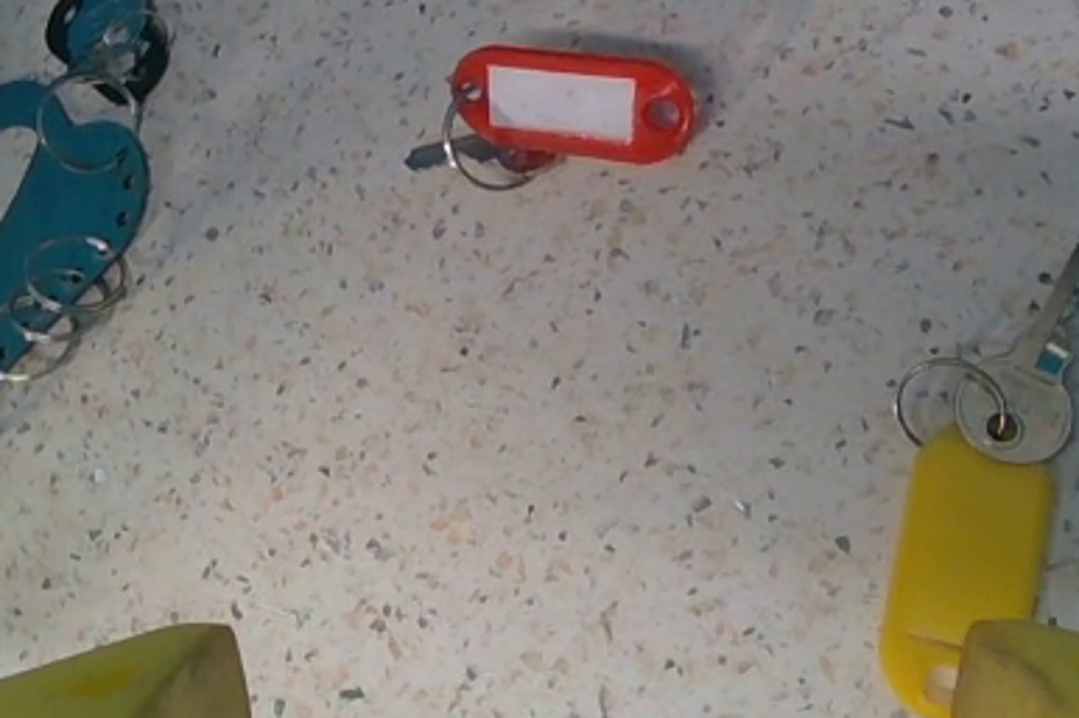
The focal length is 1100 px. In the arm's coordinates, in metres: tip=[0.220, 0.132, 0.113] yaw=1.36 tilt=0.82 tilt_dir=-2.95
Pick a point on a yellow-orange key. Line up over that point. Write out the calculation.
Yellow-orange key: pixel (974, 543)
Where the gripper would land: (836, 633)
Gap right in the image ≈ 0.025 m
Gap up in the image ≈ 0.014 m
Image right, in the arm's axes = (cos(yaw), sin(yaw)) = (cos(1.36), sin(1.36)) = (0.209, 0.978)
Image up, in the arm's axes = (-sin(yaw), cos(yaw)) = (-0.978, 0.209)
Move = gap right × image right + gap up × image up = 0.025 × (0.209, 0.978) + 0.014 × (-0.978, 0.209) = (-0.008, 0.027) m
Target = tip + move = (0.220, 0.132) + (-0.008, 0.027) = (0.212, 0.159) m
Distance to move = √((-0.008)² + 0.027²) = 0.028 m
Lined up already (within 0.02 m)? 0.028 ≥ 0.02, so no
